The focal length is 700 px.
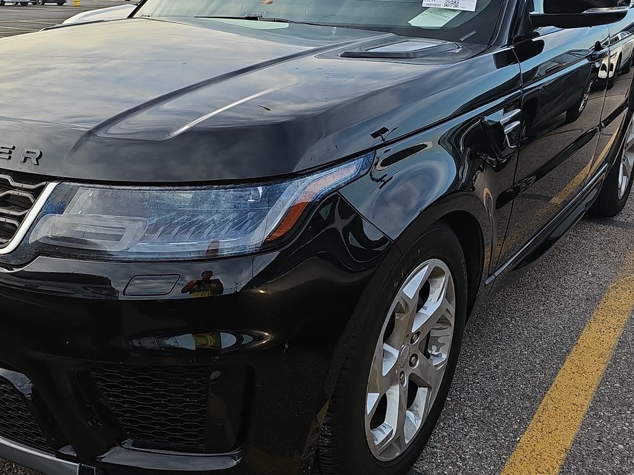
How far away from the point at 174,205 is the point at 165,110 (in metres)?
0.27

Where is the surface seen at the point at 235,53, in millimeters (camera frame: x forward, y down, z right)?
(2106, -557, -248)

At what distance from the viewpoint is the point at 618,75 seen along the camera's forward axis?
3692mm

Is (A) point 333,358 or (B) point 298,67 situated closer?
(A) point 333,358

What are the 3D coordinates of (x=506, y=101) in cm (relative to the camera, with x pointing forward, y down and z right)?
(227, -43, 60)

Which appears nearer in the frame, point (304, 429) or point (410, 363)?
point (304, 429)

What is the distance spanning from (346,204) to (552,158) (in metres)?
1.52

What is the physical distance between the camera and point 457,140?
1.99 metres

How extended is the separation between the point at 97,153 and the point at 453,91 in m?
1.02

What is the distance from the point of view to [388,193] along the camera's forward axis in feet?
5.53

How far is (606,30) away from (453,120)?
6.19 feet

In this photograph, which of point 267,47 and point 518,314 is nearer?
point 267,47

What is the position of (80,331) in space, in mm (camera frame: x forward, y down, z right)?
(1433, 196, -489)

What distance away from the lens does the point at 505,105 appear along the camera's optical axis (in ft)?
7.44

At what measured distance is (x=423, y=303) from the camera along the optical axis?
6.69 feet

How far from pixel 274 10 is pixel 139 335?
5.75 ft

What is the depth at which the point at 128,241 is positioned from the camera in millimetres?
1436

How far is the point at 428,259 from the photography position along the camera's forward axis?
1.93 m

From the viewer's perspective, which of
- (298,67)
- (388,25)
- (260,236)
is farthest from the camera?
(388,25)

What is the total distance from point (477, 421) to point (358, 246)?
1.20m

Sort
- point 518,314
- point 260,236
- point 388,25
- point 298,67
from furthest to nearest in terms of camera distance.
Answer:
point 518,314 > point 388,25 > point 298,67 > point 260,236

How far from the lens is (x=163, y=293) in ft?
4.64

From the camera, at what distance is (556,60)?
8.87 feet
